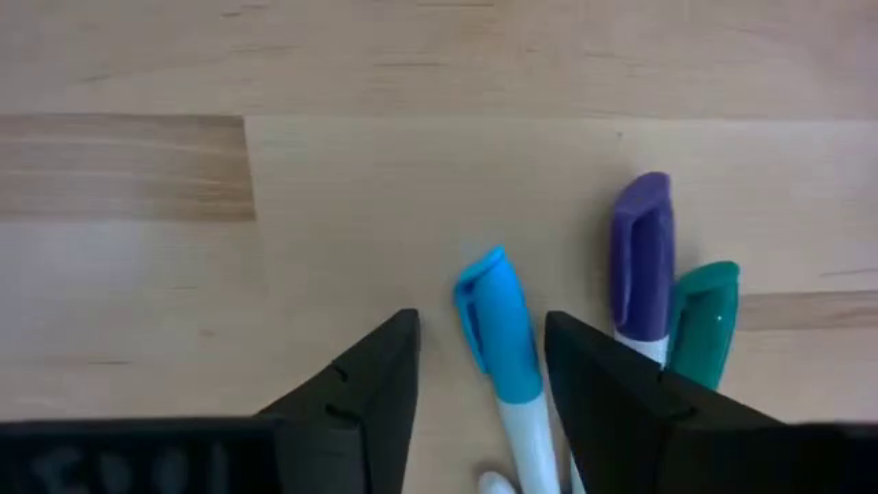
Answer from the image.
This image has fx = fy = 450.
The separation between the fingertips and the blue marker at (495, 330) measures 1.0 cm.
